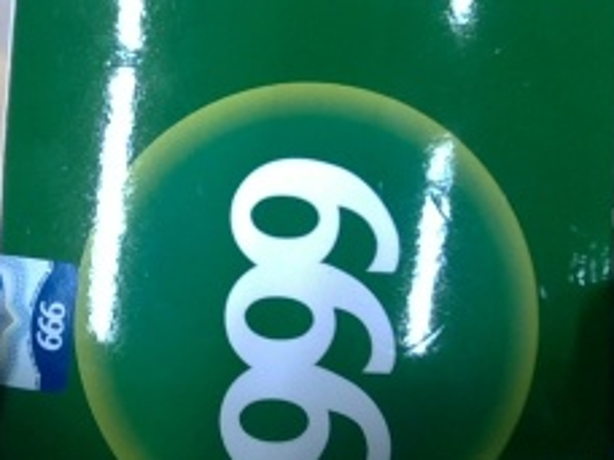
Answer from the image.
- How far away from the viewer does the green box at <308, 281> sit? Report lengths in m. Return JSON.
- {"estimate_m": 0.072}
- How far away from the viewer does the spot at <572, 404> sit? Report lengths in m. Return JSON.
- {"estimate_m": 0.079}
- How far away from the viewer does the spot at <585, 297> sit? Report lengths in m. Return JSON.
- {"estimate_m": 0.079}
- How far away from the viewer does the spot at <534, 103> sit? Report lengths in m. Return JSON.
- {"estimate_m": 0.077}
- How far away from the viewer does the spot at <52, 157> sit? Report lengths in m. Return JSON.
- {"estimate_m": 0.069}
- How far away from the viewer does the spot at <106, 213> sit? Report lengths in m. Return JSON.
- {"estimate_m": 0.070}
